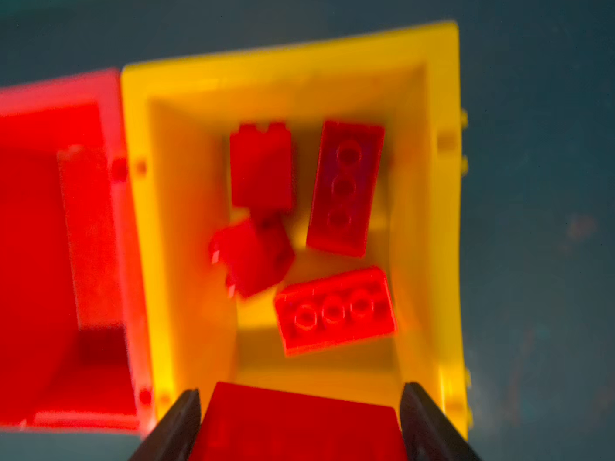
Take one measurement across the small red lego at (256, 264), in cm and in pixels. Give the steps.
Actual size ≈ 3.1 cm
Opposite edges: (238, 223), (267, 288)
Size in pixels = √((267 - 238)² + (288 - 223)²) = 71 px
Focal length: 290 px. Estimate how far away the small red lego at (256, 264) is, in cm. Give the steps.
Depth = focal length × actual size / size in pixels = 290 × 3.1 / 71 = 12.7 cm
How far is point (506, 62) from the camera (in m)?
0.159
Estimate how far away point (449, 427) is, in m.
0.068
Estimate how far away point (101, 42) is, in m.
0.189
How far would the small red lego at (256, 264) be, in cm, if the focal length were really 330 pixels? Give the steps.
Depth = focal length × actual size / size in pixels = 330 × 3.1 / 71 = 14.4 cm
